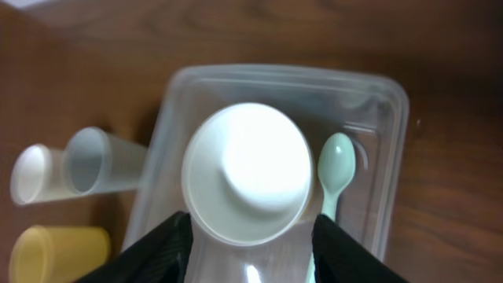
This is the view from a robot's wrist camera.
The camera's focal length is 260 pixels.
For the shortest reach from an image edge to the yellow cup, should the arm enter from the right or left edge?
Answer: Left.
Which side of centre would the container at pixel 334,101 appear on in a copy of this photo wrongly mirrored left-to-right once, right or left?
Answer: Left.
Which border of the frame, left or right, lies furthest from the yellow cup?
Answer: Right.
